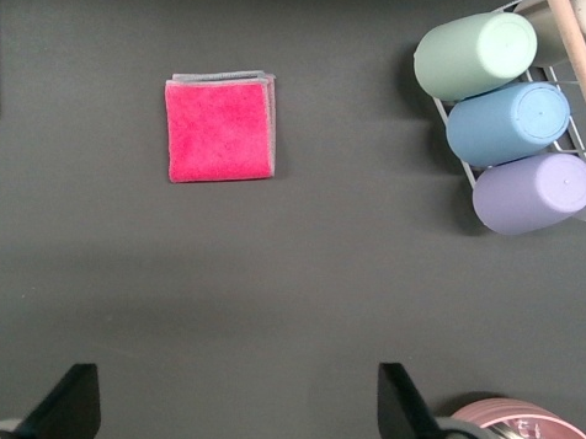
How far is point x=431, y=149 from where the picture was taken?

around 0.569 m

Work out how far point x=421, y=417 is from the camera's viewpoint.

around 0.118 m

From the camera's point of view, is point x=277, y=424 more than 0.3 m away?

yes

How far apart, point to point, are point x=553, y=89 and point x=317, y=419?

around 0.469 m

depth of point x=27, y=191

around 0.556 m

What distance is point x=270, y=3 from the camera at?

around 0.530 m

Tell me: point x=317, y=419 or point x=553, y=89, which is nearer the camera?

point x=553, y=89

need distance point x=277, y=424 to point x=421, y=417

around 0.556 m

